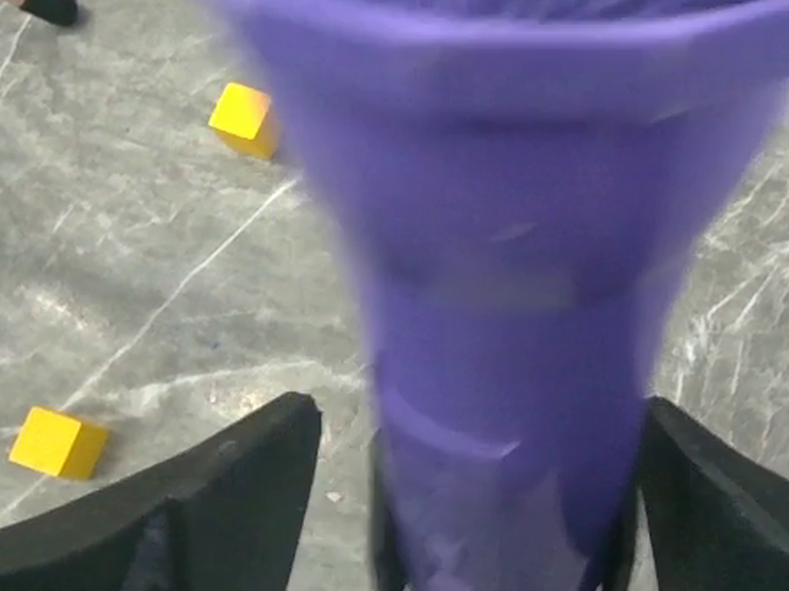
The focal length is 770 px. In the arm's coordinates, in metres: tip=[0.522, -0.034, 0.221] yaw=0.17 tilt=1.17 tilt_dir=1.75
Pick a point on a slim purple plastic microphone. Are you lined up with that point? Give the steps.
Slim purple plastic microphone: pixel (551, 196)
Spot straight below the gripper: (471, 413)
Error right in the picture ≈ 0.013 m
Error up in the picture ≈ 0.004 m
Picture right, in the arm's axes = (cos(yaw), sin(yaw)) = (cos(0.17), sin(0.17)) = (0.986, 0.169)
Picture up, in the arm's axes = (-sin(yaw), cos(yaw)) = (-0.169, 0.986)
Move = error right × picture right + error up × picture up = 0.013 × (0.986, 0.169) + 0.004 × (-0.169, 0.986) = (0.012, 0.006) m
Goal = tip + move = (0.522, -0.034) + (0.012, 0.006) = (0.534, -0.028) m
Distance to move = √(0.012² + 0.006²) = 0.013 m
Lined up (within 0.02 m)? 0.013 < 0.02, so yes
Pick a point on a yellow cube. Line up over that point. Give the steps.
Yellow cube: pixel (59, 445)
Spot straight below the gripper: (471, 413)
Error right in the picture ≈ -0.192 m
Error up in the picture ≈ 0.017 m, after correcting for the viewing angle (in raw pixels, the point is below the landing spot)
Picture right, in the arm's axes = (cos(yaw), sin(yaw)) = (cos(0.17), sin(0.17)) = (0.986, 0.169)
Picture up, in the arm's axes = (-sin(yaw), cos(yaw)) = (-0.169, 0.986)
Move = error right × picture right + error up × picture up = -0.192 × (0.986, 0.169) + 0.017 × (-0.169, 0.986) = (-0.192, -0.016) m
Goal = tip + move = (0.522, -0.034) + (-0.192, -0.016) = (0.330, -0.050) m
Distance to move = √((-0.192)² + (-0.016)²) = 0.193 m
Lined up already (within 0.02 m)? 0.193 ≥ 0.02, so no
